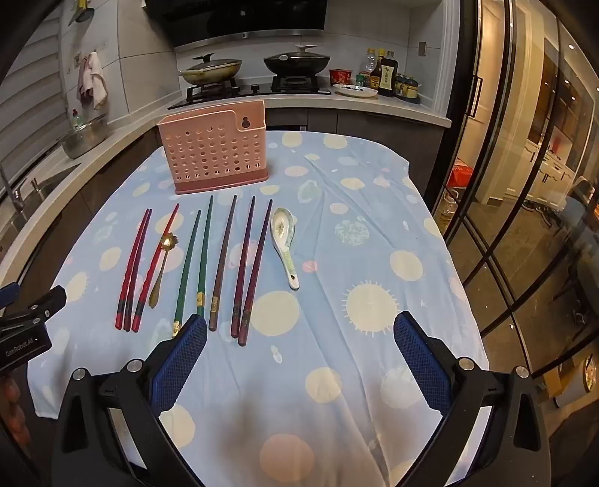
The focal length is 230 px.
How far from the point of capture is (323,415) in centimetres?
16.9

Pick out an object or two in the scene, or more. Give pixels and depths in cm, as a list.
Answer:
- white ceramic spoon (284, 243): 30.7 cm
- gold flower spoon (161, 267): 27.6 cm
- pink perforated utensil holder (216, 150): 34.9 cm

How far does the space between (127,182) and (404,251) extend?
618 millimetres

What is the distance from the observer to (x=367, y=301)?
252mm

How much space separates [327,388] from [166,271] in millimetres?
242

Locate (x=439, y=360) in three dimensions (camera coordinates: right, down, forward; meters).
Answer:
(0.052, 0.040, 0.068)

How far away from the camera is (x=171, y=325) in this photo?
8.73 inches

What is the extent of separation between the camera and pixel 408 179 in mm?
447

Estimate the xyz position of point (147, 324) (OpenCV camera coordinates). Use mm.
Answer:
(-178, 85, 218)

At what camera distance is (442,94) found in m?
0.737

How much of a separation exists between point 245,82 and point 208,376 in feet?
4.935

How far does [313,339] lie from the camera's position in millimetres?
221

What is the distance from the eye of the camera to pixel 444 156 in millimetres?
912

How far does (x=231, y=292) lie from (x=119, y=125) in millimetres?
1112

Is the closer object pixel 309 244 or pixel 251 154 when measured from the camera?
pixel 309 244

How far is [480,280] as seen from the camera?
1.186 meters

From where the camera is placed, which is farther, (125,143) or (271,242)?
(125,143)

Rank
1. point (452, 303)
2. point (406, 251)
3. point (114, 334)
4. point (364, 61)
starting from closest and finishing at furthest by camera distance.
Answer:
1. point (114, 334)
2. point (452, 303)
3. point (406, 251)
4. point (364, 61)
